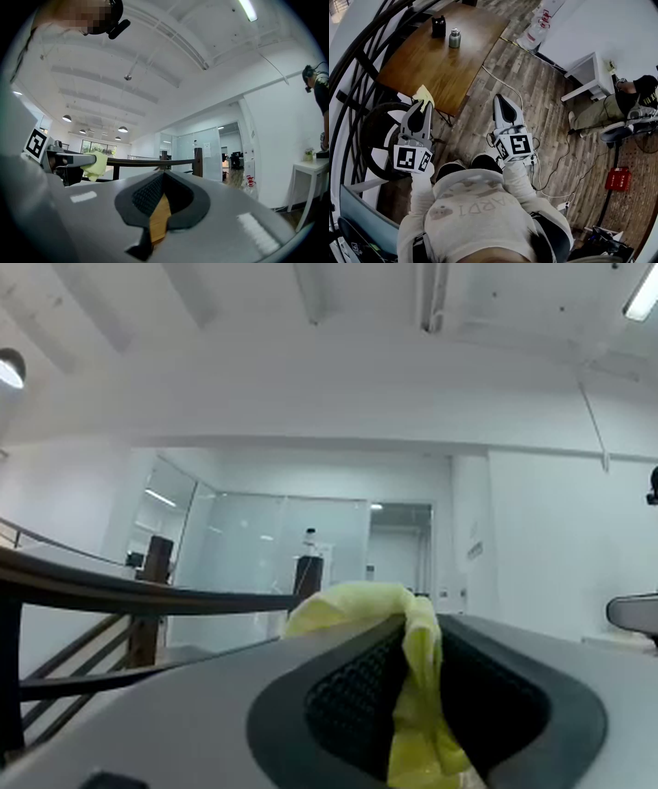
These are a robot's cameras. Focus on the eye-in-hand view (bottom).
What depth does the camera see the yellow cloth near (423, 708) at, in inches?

3.9 inches

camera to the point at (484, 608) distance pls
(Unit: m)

1.958 meters

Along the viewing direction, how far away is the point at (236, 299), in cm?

267.4 centimeters

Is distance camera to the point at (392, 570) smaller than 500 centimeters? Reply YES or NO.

NO

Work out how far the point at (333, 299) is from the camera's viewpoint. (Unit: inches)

95.1 inches

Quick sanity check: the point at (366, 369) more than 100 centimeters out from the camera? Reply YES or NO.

YES

